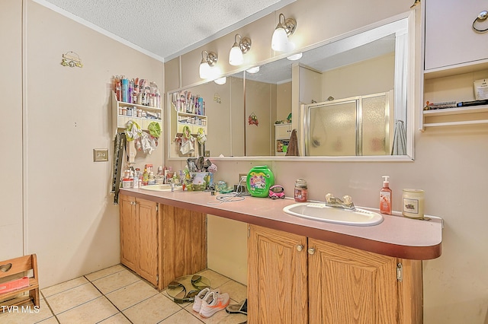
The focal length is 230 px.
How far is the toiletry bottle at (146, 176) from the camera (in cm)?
265.0
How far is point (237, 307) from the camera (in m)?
1.756
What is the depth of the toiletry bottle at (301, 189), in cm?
163.8
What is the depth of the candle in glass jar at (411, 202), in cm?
119.7
